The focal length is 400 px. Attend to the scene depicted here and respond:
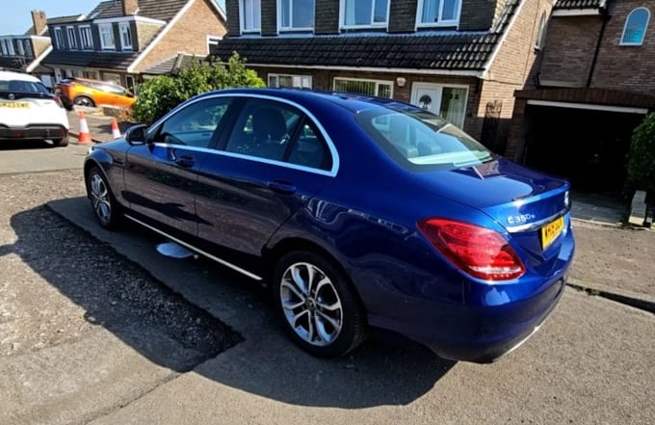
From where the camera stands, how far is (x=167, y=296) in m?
3.38

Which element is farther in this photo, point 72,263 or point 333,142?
point 72,263

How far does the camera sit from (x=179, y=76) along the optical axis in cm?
1029

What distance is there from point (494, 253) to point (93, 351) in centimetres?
259

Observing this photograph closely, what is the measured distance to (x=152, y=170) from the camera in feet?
12.5

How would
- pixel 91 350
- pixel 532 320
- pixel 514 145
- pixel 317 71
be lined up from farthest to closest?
pixel 317 71
pixel 514 145
pixel 91 350
pixel 532 320

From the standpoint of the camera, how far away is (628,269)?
4332 mm

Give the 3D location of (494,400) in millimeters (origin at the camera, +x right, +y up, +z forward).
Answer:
(1010, -1135, 2441)

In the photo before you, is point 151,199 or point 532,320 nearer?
point 532,320

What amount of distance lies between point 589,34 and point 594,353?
14034 millimetres

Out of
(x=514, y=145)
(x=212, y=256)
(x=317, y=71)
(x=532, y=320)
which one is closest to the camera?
(x=532, y=320)

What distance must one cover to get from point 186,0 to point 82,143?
19466 millimetres

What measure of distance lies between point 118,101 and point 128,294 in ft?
65.3

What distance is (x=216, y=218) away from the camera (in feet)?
10.6

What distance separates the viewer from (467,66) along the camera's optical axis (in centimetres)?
948

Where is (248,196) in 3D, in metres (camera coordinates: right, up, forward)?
(-0.57, 0.12, 2.94)

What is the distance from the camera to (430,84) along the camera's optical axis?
10.5 meters

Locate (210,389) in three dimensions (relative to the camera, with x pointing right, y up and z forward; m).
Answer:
(-0.70, -1.07, 2.43)

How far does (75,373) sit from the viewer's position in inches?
98.5

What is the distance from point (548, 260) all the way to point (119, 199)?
408 cm

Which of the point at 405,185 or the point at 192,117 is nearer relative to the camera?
the point at 405,185

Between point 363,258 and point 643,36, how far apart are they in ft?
49.3

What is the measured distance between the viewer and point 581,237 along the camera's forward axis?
5254 mm
